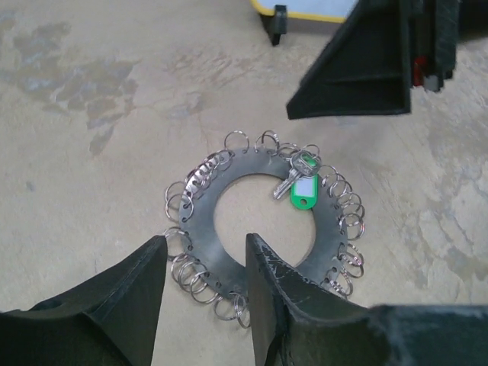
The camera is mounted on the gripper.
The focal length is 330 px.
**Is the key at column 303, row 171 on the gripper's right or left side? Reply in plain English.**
The key at column 303, row 171? right.

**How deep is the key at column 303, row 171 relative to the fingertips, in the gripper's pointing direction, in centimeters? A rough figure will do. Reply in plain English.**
I'd say 13 centimeters.

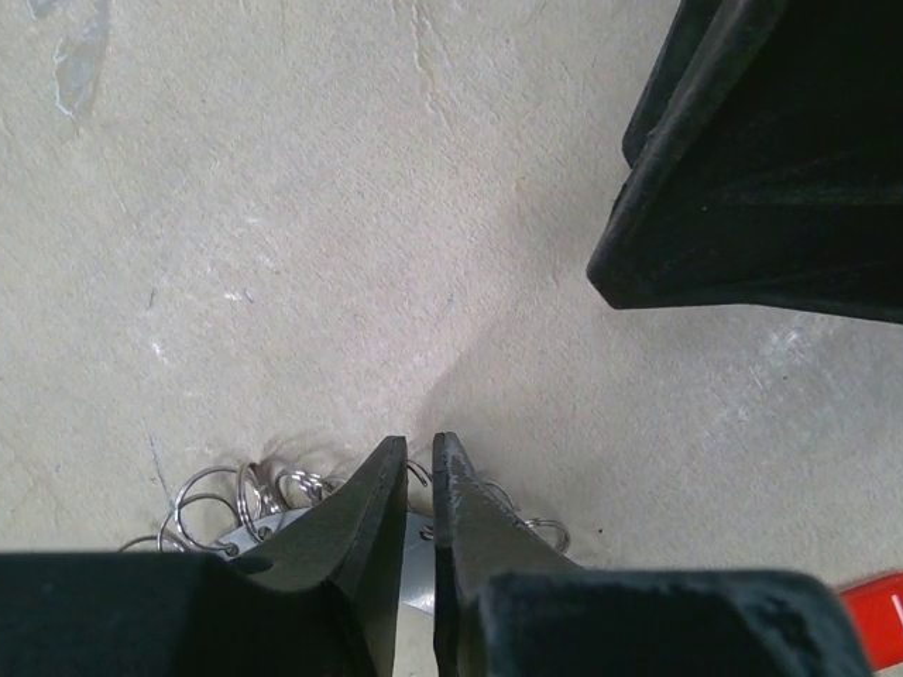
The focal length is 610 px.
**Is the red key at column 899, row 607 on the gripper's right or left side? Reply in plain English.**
The red key at column 899, row 607? right.

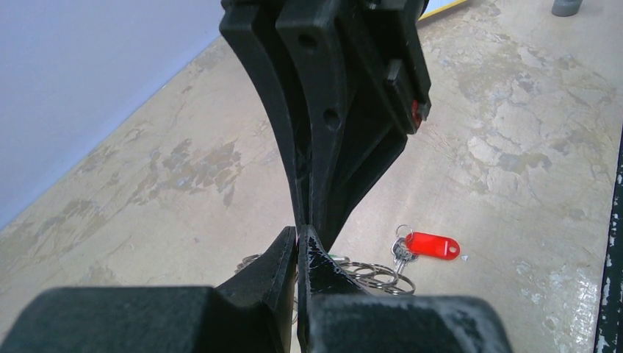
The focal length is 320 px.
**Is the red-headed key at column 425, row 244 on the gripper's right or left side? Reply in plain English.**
The red-headed key at column 425, row 244? right.

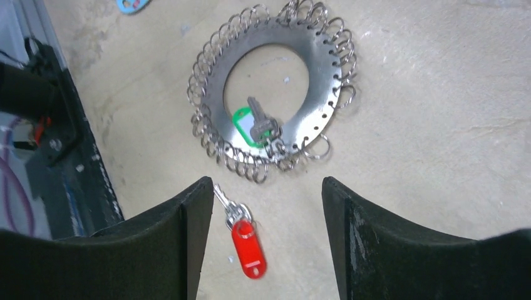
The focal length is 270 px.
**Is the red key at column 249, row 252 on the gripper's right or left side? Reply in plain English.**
The red key at column 249, row 252? left.

